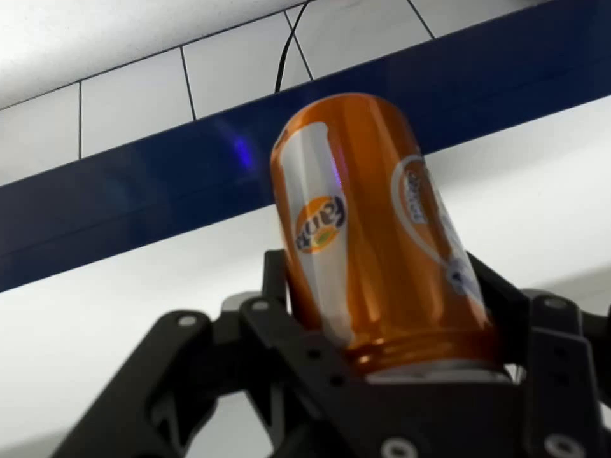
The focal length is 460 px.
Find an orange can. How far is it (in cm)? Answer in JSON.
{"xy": [384, 288], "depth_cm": 12.5}
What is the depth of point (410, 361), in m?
0.115
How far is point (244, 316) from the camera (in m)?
0.118
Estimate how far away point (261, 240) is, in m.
0.243
